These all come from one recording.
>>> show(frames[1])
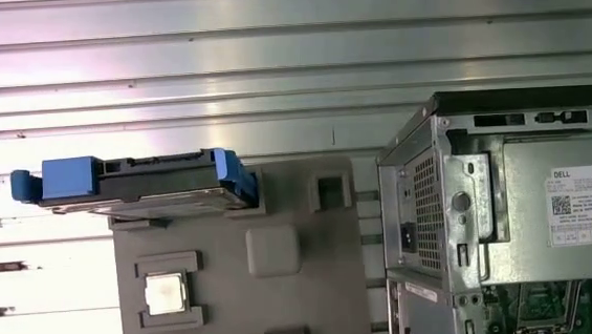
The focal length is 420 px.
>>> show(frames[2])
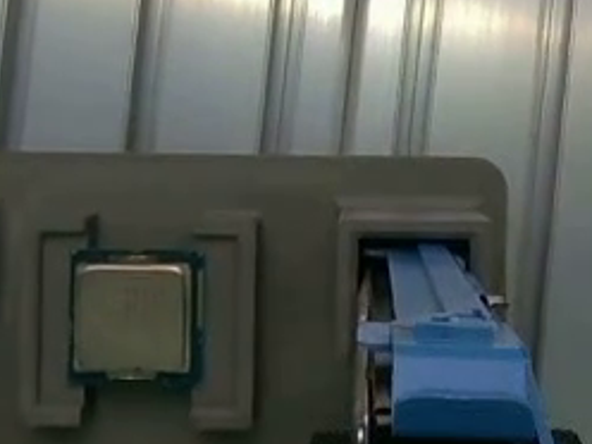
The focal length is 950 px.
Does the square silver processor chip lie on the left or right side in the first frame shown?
Left
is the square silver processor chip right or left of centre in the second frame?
Left
